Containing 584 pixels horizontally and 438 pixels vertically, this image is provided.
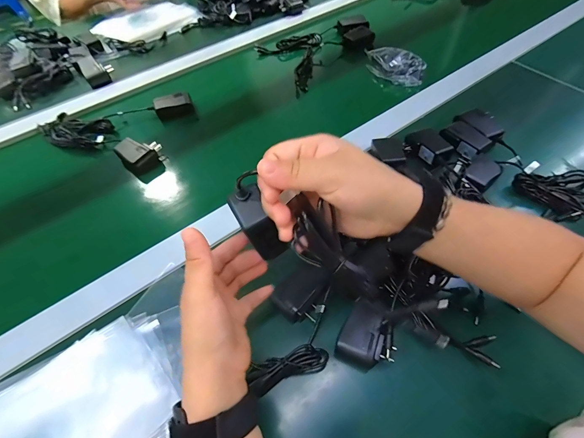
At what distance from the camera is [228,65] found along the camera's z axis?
752 millimetres

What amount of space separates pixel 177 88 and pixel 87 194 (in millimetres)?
561

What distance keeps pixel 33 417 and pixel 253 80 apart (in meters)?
0.754

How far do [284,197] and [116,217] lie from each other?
3.552 ft

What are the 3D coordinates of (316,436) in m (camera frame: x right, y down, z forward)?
(0.027, 0.242, 0.336)

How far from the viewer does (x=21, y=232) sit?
914 millimetres

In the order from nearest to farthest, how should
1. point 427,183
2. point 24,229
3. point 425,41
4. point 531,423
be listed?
point 531,423, point 427,183, point 24,229, point 425,41

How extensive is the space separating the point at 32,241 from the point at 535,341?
3.991ft

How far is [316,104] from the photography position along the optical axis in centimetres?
85.8

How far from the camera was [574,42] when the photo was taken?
767 millimetres

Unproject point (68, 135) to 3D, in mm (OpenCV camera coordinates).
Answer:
(-420, -157, 571)

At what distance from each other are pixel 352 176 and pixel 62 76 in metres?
0.800

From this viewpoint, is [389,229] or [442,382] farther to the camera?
[442,382]

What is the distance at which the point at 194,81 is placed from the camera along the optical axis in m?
0.751

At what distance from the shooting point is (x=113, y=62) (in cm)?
77.0

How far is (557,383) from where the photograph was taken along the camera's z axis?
28.9 cm

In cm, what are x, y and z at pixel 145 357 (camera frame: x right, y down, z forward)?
(-16.7, 15.8, 34.7)

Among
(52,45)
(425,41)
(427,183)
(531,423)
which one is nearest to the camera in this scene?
(531,423)

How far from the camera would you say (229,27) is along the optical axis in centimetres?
80.5

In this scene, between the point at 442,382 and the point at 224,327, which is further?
the point at 442,382

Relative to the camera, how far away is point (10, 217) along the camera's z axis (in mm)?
897

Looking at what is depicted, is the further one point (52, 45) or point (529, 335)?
point (52, 45)

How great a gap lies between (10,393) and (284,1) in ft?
3.131
